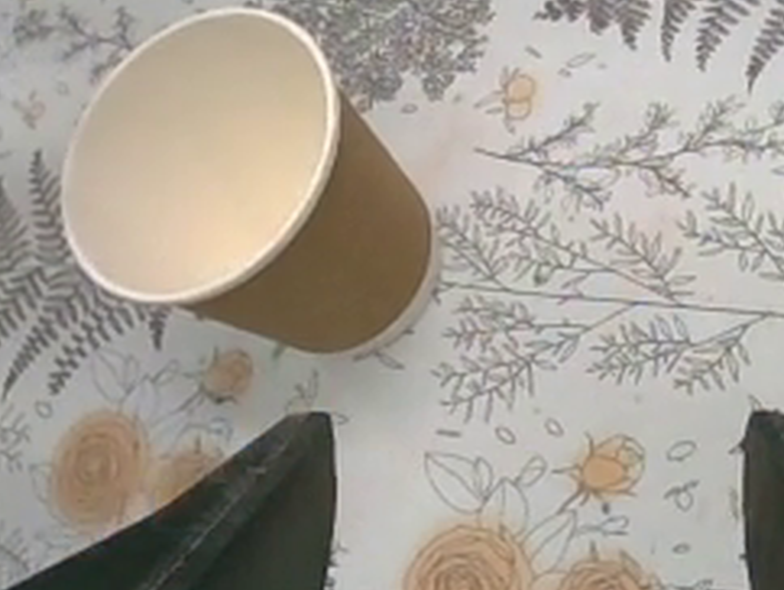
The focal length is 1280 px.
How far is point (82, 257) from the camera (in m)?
0.343
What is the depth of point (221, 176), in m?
0.356
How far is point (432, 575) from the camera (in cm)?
37.5
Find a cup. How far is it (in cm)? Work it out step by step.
Location: (231, 196)
Edge pixels: (82, 123), (431, 223)
Size in the image = sqrt((431 - 82)**2 + (223 - 123)**2) = 363 px
True size ~ 10.7 cm
Distance from the camera = focal length * true size / size in the image = 1280 * 10.7 / 363 = 37.7 cm
